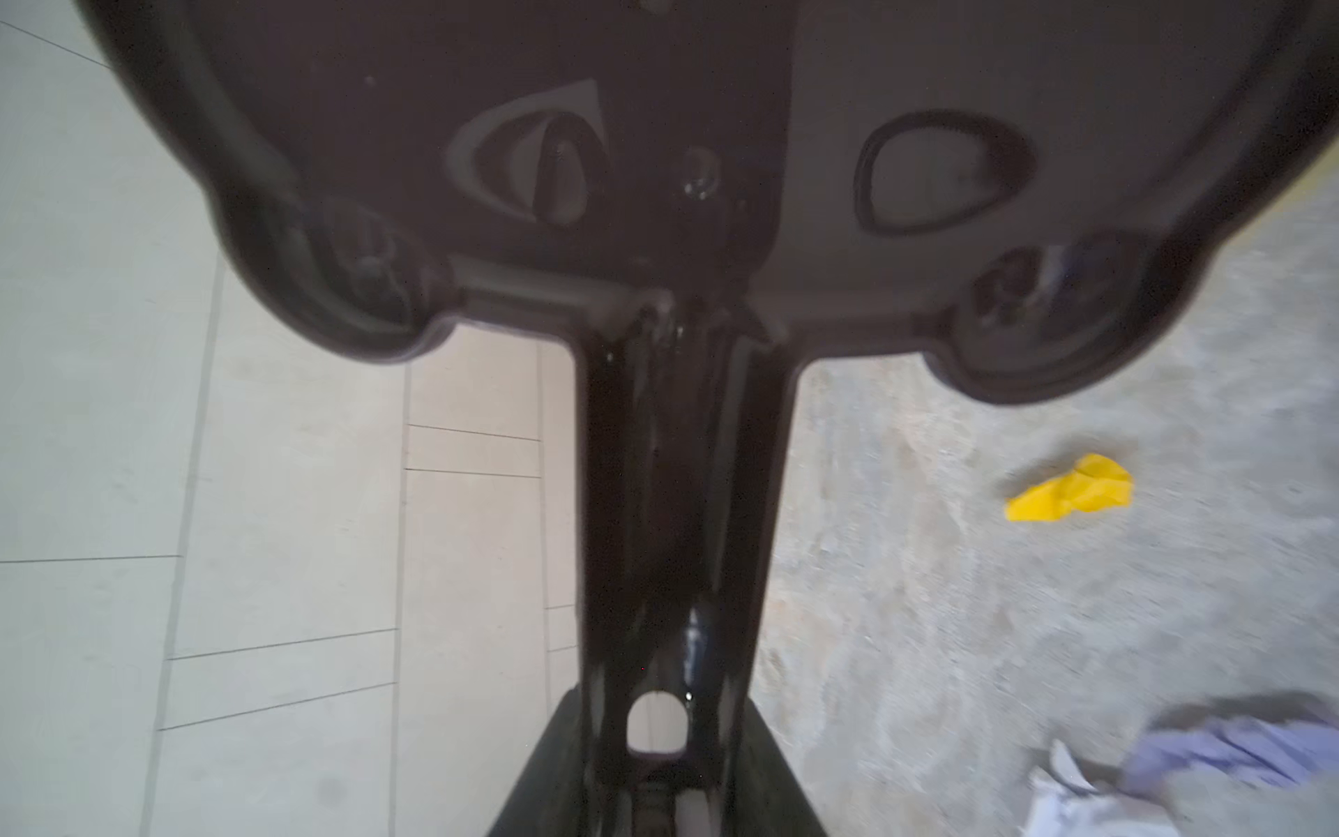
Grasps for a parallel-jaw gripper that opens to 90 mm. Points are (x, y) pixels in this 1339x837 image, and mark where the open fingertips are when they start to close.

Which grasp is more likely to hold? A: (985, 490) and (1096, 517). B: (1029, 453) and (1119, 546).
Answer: B

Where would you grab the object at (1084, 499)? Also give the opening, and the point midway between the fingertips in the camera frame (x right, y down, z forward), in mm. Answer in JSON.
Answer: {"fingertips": [[1050, 458], [1082, 534]], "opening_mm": 47, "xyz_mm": [271, 29, 301]}

